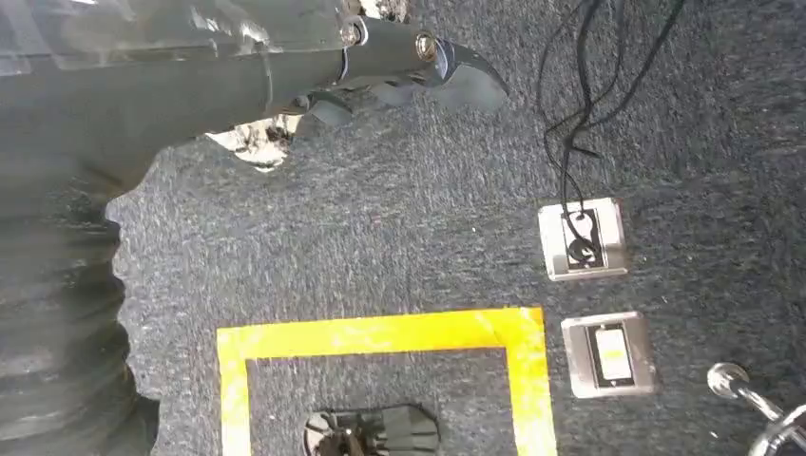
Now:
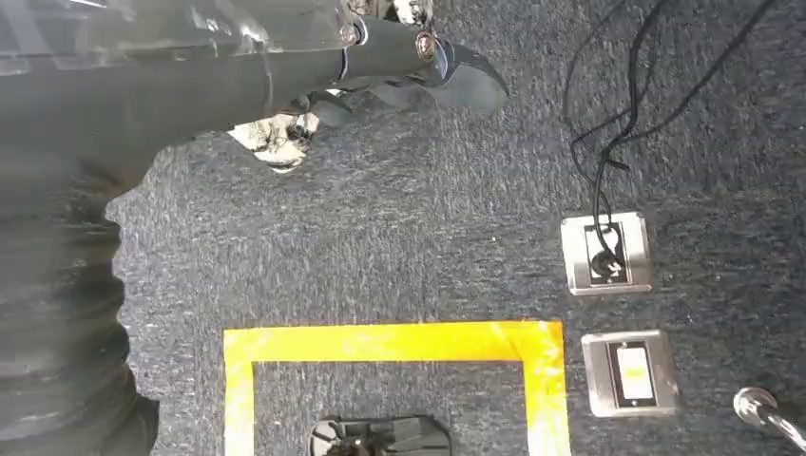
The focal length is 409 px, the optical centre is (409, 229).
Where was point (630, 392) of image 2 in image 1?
[609, 373]
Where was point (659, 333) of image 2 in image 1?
[635, 315]
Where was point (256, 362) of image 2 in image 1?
[249, 359]
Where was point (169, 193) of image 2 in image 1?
[158, 197]
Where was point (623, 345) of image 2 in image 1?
[602, 327]
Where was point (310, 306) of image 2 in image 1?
[299, 302]
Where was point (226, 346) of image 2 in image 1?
[220, 344]
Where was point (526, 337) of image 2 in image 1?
[508, 324]
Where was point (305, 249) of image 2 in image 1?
[292, 247]
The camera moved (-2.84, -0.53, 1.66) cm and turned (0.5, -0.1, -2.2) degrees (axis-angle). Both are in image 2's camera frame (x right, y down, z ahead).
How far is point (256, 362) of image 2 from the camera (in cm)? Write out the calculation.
In image 1: (249, 359)
Lens distortion: small
Corrected for the turn = (249, 359) rotated by (-0.5, 0.1, 2.2) degrees = (244, 357)
Parallax in x = 244 - 256 = -12 px
Pixels from centre = 244 - 409 = -165 px
Depth = (focal length · move right - pixels from centre · move ahead) / parallax = (409 · (-2.84) - (-165) · 1.66) / (-12) = (-1161.56 - (-273.9)) / (-12) = -887.66 / (-12) = 74.0 cm
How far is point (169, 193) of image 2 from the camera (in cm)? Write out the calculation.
In image 1: (158, 197)
Lens distortion: small
Corrected for the turn = (158, 197) rotated by (-0.5, 0.1, 2.2) degrees = (161, 191)
Parallax in x = 161 - 169 = -8 px, too small to triangulate
Depth by eye ≈ 81.9 cm
